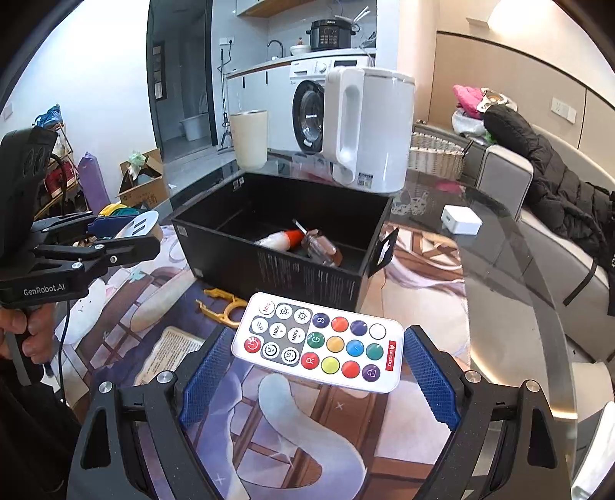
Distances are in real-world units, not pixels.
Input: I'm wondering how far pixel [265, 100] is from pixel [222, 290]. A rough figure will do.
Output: I get 1970 millimeters.
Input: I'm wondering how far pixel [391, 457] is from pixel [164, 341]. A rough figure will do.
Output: I get 188 millimeters.
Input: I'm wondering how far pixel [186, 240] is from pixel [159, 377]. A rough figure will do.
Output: I get 154 millimeters.
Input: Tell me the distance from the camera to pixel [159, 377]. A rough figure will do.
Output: 64 millimeters, roughly.
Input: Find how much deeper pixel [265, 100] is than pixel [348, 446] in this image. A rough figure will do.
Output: Roughly 1444 millimeters.
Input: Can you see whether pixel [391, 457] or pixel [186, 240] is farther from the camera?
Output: I think pixel [186, 240].
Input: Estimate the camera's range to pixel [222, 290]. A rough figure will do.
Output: Close to 216 millimeters.
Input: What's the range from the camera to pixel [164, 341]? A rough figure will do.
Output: 152 millimeters, roughly.
